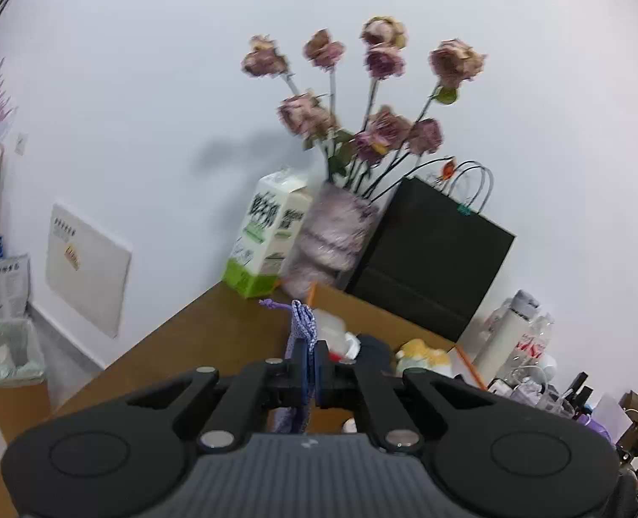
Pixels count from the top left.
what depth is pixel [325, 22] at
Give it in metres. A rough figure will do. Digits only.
0.60
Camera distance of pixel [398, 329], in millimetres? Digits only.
578
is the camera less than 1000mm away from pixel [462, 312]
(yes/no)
yes
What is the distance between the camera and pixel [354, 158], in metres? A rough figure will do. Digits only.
0.55
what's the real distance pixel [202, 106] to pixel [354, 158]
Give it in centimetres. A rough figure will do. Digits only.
42
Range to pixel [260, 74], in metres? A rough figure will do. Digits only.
0.47
